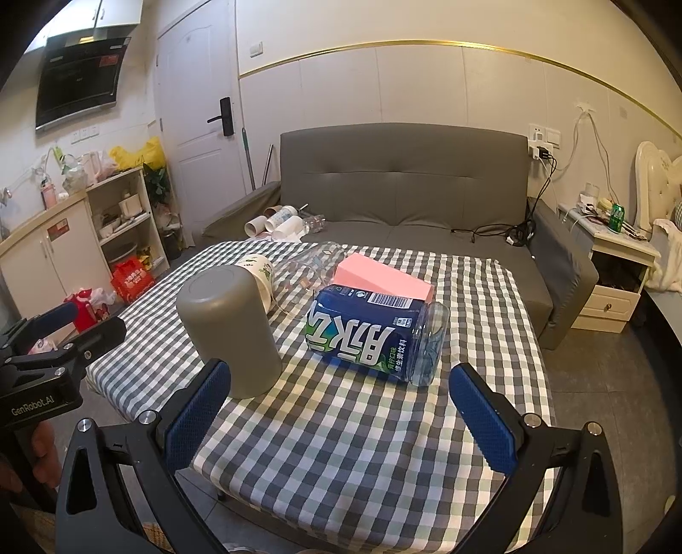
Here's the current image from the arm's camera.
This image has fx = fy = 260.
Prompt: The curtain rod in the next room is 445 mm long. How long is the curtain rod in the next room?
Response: The curtain rod in the next room is 445 mm long.

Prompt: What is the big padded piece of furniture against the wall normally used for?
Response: It is a sofa, normally used for sitting or lounging on.

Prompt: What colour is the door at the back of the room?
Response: White

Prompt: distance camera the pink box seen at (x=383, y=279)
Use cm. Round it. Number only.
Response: 26

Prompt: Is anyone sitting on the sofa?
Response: No, nobody is sitting on the sofa.

